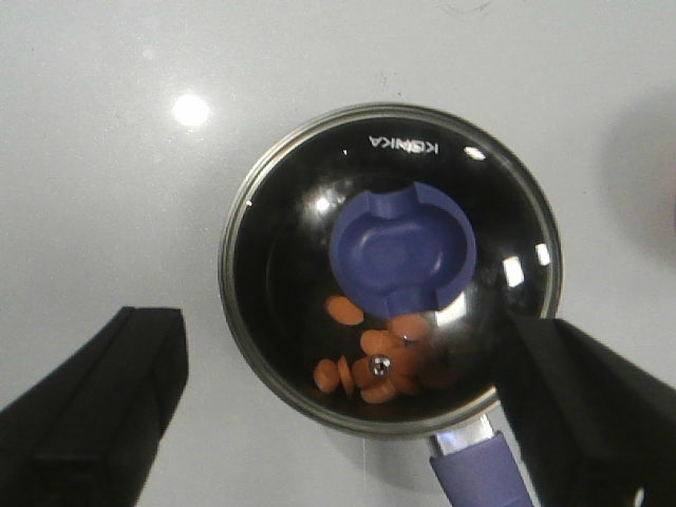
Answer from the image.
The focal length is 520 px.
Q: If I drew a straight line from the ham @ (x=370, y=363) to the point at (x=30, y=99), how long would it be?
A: 31.3 cm
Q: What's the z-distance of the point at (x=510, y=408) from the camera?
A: 9.7 cm
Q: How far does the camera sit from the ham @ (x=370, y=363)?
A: 25.0 cm
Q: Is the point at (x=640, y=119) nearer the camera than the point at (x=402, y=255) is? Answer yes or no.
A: no
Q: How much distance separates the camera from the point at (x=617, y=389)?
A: 7.9 cm
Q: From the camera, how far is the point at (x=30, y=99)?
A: 37.8 cm
